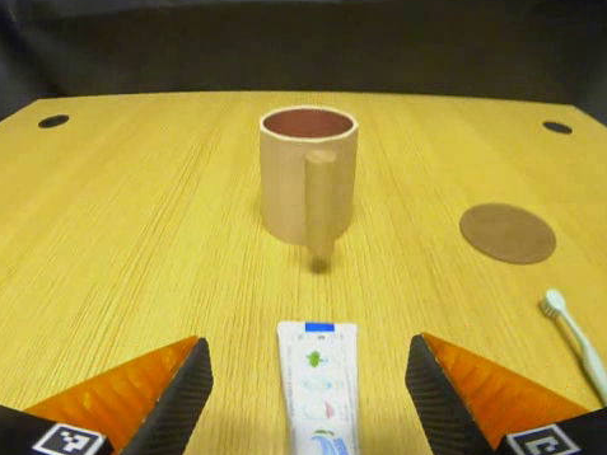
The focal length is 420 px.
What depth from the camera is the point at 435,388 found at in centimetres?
11.6

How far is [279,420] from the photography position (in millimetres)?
200

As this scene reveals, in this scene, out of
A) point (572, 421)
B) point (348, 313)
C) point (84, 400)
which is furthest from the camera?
point (348, 313)

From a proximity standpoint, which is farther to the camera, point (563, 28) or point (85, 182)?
point (563, 28)

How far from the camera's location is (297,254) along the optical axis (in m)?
0.317

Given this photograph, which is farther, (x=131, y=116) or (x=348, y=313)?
(x=131, y=116)

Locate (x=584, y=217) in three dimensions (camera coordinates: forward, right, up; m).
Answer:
(0.359, 0.298, 0.003)

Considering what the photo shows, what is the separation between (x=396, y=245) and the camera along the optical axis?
32.6 cm

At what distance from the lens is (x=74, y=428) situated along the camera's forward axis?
0.077 meters

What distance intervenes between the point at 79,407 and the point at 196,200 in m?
0.302

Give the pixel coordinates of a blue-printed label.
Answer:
[318, 427]

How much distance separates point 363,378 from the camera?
0.731 ft

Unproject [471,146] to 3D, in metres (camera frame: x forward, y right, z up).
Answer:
(0.494, 0.222, 0.117)

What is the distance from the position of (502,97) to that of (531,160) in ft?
0.742

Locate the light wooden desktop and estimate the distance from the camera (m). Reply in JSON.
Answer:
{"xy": [41, 251], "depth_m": 0.302}

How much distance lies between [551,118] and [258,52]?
526 millimetres

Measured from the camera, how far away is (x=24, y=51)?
559 mm

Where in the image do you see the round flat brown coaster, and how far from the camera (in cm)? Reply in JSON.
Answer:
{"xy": [509, 233], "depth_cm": 33.8}

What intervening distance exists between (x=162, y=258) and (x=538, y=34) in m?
0.674

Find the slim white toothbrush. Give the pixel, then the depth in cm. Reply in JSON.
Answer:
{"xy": [589, 356], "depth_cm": 20.2}

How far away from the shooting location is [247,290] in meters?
0.284
